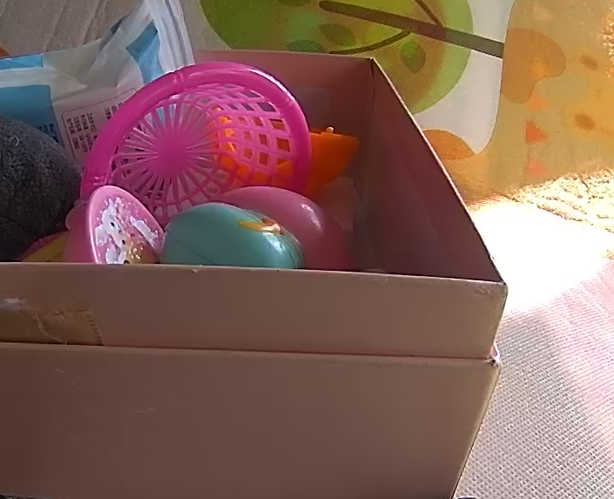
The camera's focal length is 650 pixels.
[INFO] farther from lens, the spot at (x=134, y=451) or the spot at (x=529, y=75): The spot at (x=529, y=75).
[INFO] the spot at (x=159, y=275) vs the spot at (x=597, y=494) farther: The spot at (x=597, y=494).
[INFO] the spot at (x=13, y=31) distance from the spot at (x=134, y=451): 31.9 cm.
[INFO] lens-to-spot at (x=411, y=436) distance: 13.0 cm.
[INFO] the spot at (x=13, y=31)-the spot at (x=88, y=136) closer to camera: The spot at (x=88, y=136).
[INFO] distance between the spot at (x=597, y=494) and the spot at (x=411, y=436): 7.7 cm.
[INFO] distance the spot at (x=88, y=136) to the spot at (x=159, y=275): 13.4 cm.
